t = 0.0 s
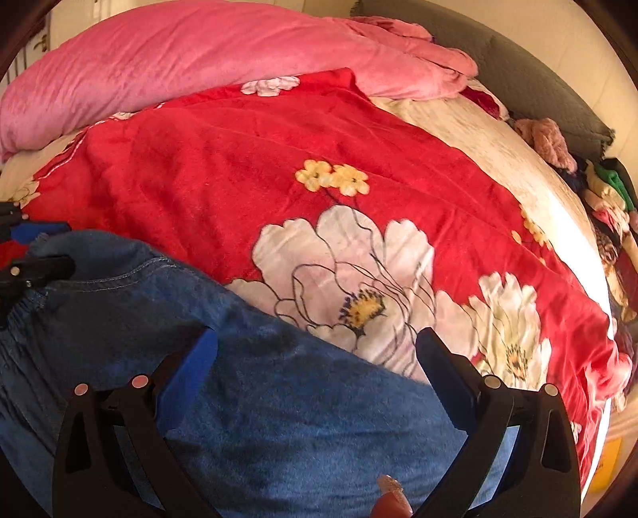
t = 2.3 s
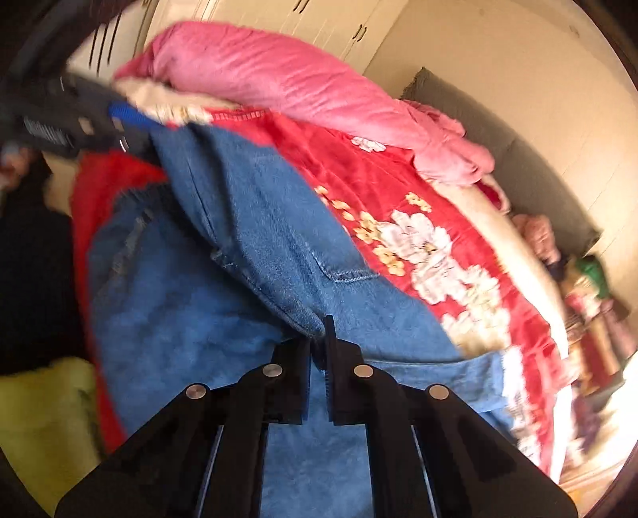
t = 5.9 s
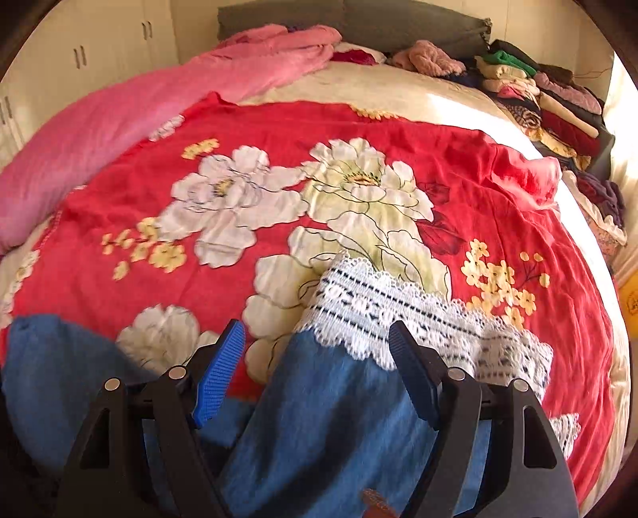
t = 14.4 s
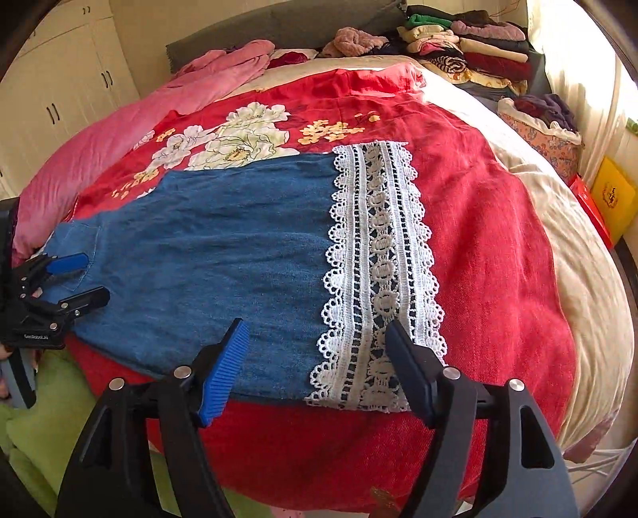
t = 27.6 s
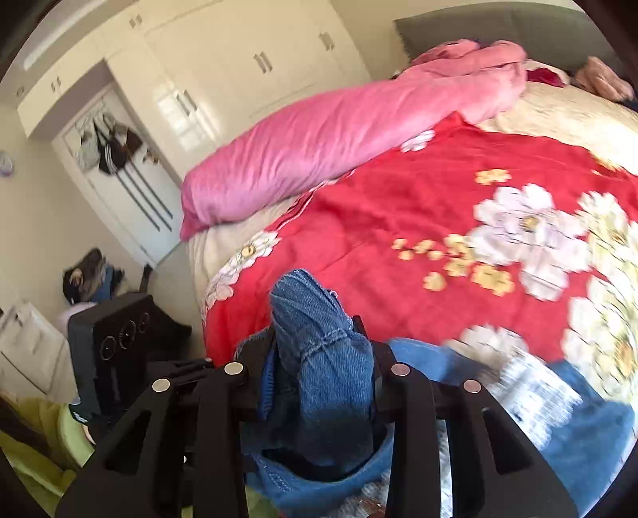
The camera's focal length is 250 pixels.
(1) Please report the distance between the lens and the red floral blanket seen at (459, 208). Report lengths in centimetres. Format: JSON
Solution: {"result_cm": 26.9}
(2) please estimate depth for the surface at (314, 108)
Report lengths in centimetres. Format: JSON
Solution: {"result_cm": 48.1}
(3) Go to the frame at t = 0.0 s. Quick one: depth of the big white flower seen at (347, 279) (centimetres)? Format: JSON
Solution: {"result_cm": 13.9}
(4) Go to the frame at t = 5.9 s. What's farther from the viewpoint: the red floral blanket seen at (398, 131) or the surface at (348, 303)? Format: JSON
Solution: {"result": "red floral blanket seen at (398, 131)"}
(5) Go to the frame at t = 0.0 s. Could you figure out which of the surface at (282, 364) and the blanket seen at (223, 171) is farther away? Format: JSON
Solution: {"result": "blanket seen at (223, 171)"}
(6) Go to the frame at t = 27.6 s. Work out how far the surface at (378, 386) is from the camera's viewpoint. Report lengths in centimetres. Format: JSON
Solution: {"result_cm": 7.3}
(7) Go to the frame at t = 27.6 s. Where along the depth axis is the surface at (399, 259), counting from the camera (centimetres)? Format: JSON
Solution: {"result_cm": 27.8}
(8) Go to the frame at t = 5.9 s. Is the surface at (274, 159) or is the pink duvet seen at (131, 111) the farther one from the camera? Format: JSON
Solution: {"result": "pink duvet seen at (131, 111)"}
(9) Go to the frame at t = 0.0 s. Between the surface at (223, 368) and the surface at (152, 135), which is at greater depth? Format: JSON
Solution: {"result": "surface at (152, 135)"}
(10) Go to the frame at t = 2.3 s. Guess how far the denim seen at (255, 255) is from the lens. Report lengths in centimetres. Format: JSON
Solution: {"result_cm": 11.8}
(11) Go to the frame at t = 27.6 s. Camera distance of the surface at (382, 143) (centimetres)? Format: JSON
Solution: {"result_cm": 48.1}
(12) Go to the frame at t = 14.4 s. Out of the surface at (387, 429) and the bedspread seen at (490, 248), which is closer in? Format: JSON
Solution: {"result": "surface at (387, 429)"}
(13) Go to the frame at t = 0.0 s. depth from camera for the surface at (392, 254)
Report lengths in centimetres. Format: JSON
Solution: {"result_cm": 15.1}
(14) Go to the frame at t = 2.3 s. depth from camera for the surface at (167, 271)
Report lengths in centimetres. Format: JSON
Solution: {"result_cm": 13.0}
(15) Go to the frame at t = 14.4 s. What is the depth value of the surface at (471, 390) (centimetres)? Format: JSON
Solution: {"result_cm": 5.9}
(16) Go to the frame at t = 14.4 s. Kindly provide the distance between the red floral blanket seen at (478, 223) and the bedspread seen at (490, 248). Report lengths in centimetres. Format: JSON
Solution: {"result_cm": 2.4}
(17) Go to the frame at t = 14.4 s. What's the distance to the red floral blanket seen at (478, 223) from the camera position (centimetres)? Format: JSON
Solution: {"result_cm": 15.1}
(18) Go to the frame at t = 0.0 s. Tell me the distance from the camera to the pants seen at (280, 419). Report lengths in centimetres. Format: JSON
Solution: {"result_cm": 8.8}
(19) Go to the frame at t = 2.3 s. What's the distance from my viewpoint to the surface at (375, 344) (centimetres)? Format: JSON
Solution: {"result_cm": 14.1}
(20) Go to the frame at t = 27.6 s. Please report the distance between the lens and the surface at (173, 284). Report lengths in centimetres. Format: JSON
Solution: {"result_cm": 179.6}
